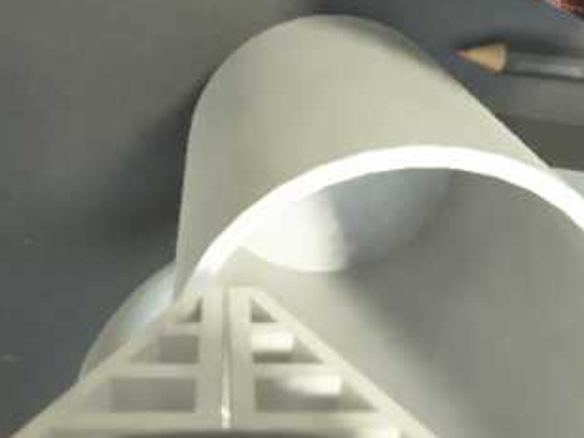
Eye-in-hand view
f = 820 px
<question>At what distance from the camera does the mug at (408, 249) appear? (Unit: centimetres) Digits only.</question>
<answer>23.7</answer>
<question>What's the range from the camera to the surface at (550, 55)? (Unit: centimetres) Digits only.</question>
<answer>21.8</answer>
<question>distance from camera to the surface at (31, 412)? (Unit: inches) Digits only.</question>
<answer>10.2</answer>
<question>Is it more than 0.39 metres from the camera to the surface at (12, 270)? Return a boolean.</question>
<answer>false</answer>
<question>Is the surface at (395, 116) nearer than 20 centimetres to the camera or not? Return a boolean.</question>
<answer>true</answer>
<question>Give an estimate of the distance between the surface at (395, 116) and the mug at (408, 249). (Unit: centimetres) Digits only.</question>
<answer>10.9</answer>
